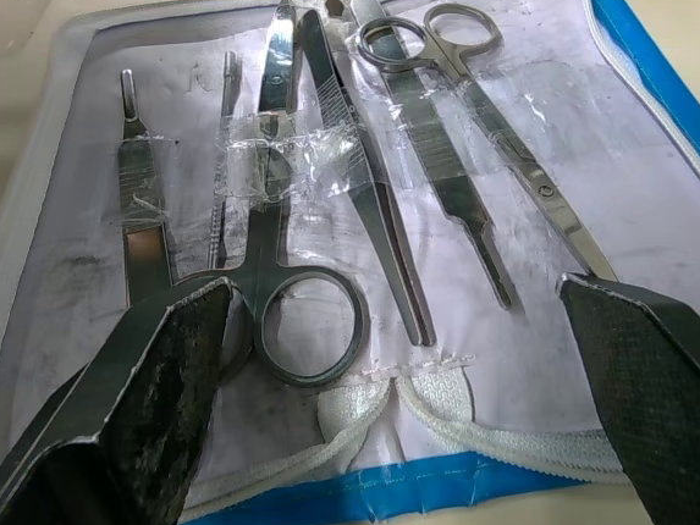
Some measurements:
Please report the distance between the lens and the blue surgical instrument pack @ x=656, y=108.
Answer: 0.13 meters.
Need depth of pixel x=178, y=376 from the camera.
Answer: 0.07 meters.
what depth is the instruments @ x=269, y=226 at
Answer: 0.12 meters.
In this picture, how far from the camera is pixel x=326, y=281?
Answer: 0.11 meters.
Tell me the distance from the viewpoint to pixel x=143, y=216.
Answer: 0.12 meters.
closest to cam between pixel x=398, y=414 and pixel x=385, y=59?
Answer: Pixel x=398, y=414.
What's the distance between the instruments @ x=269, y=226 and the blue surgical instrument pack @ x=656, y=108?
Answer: 0.11 meters.
